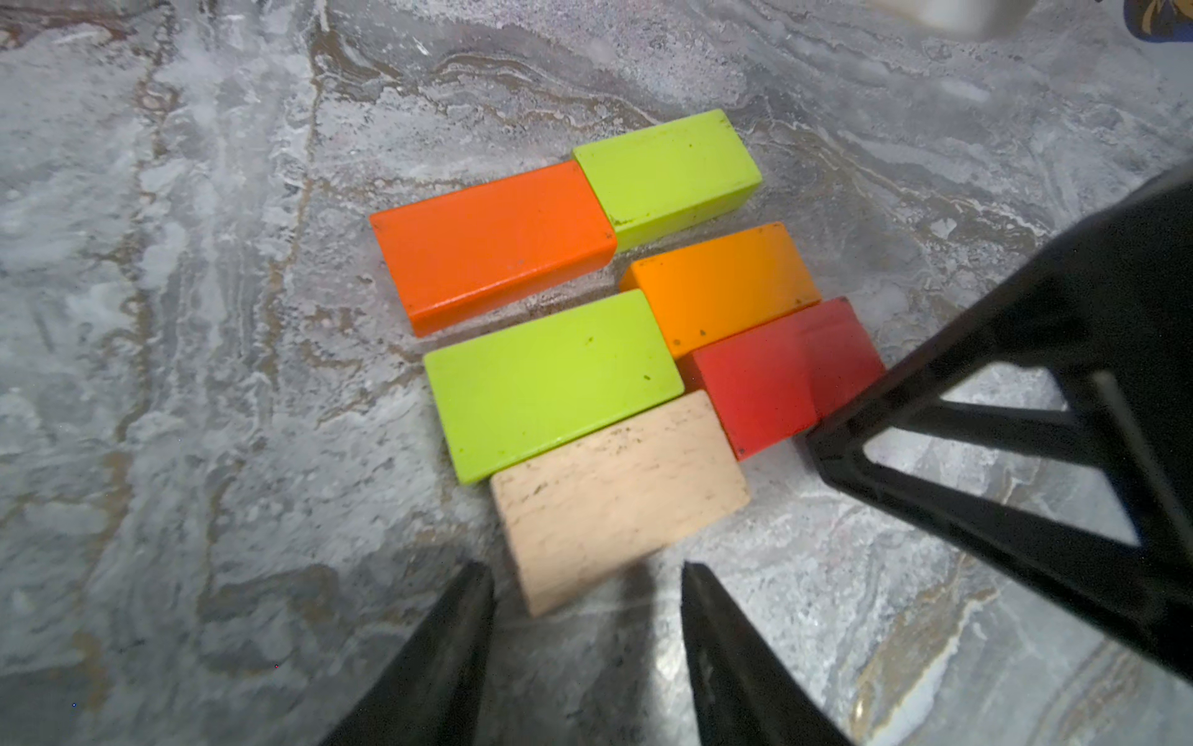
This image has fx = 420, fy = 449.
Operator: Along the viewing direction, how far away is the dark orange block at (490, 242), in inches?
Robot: Roughly 4.0 in from the viewpoint.
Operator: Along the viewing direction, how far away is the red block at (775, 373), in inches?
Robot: Roughly 4.2 in from the viewpoint.
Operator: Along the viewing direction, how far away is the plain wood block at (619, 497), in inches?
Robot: Roughly 3.5 in from the viewpoint.
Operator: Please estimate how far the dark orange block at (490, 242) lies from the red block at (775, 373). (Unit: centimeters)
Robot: I'd say 7.8 cm.
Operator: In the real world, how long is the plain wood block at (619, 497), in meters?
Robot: close to 0.054 m
